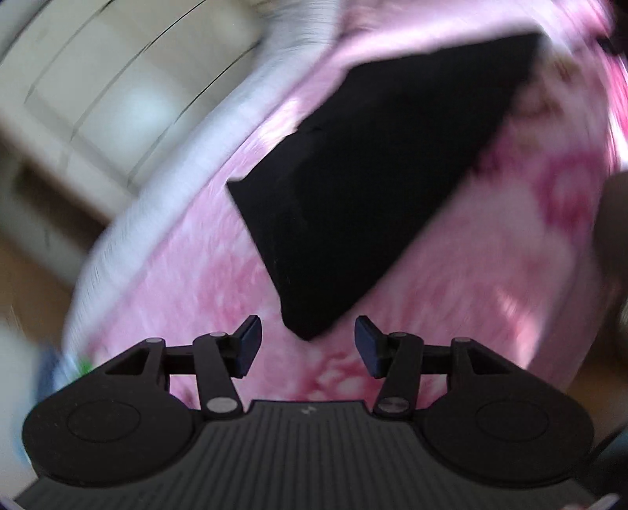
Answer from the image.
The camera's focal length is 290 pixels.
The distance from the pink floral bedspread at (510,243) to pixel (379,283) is 9.4 cm.
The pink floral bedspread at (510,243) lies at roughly 14.7 cm from the camera.
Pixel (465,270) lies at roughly 15.9 cm from the camera.
